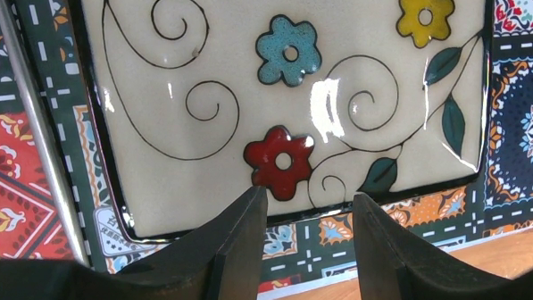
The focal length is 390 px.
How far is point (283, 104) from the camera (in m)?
0.205
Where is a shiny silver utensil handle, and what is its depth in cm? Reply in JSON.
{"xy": [54, 168], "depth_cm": 18.6}
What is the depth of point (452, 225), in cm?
26.2
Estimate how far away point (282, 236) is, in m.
0.230
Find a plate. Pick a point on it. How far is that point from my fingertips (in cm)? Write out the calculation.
Where the fingertips would meet: pixel (307, 198), depth ~ 14.9 cm
Plate: pixel (285, 56), depth ~ 20.0 cm
Ahead = object depth - fingertip depth = 20.0 - 14.9 = 5.1 cm
Right of the fingertips ~ -1.2 cm
Down from the fingertips ~ -6.7 cm
Distance = sqrt(ahead**2 + right**2 + down**2) = sqrt(5.1**2 + (-1.2)**2 + (-6.7)**2) = 8.5 cm
